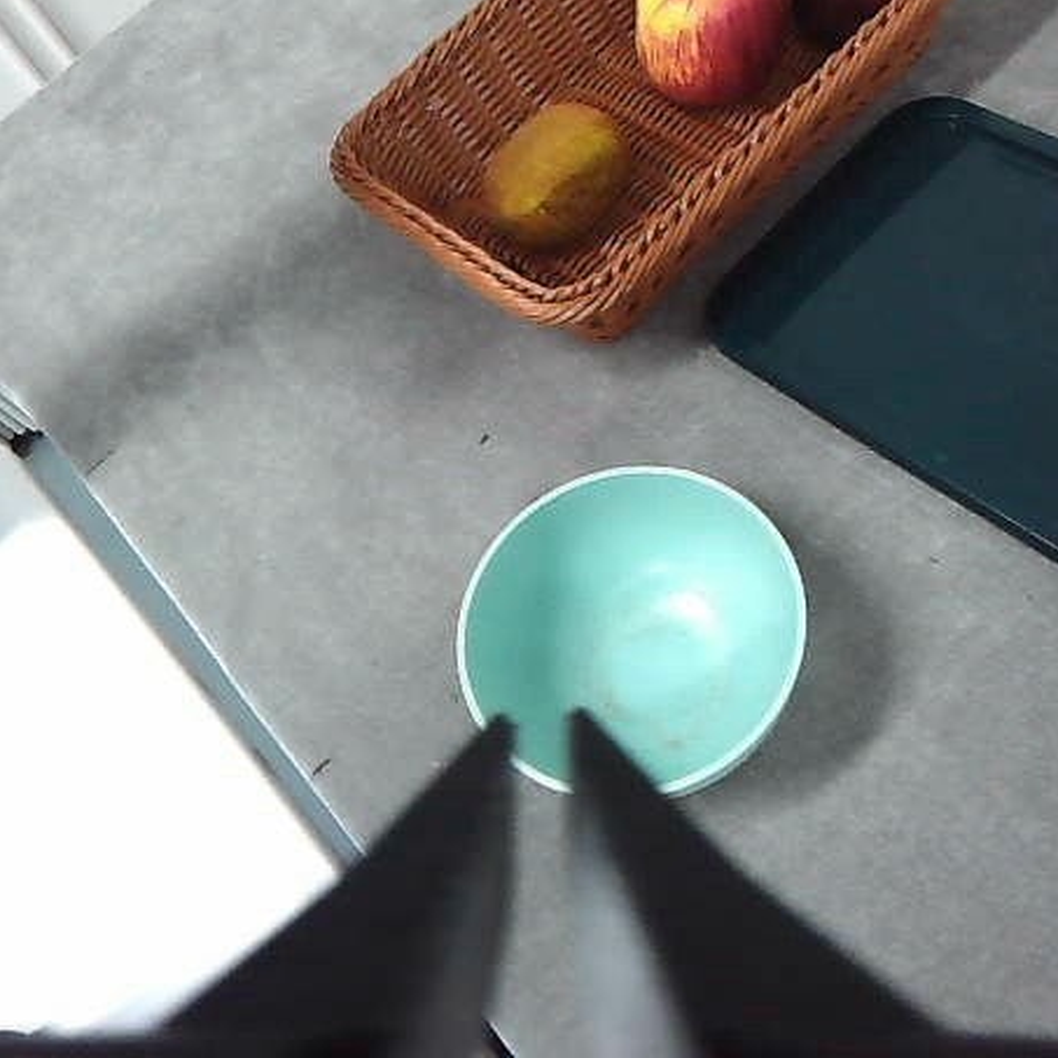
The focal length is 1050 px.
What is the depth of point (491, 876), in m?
0.097
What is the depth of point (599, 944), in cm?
10.1
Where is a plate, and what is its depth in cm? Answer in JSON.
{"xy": [1035, 335], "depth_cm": 41.6}
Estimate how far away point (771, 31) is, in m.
0.475
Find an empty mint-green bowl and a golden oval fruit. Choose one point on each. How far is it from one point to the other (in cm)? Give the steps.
Empty mint-green bowl: pixel (631, 627), depth: about 41.1 cm
Golden oval fruit: pixel (554, 171), depth: about 46.9 cm
Gap in the image plane: about 19.8 cm
Depth gap = 46.9 - 41.1 = 5.8 cm
Straight-line distance = sqrt(gap in the image plane^2 + depth gap^2) = sqrt(19.8^2 + 5.8^2) = 20.6 cm
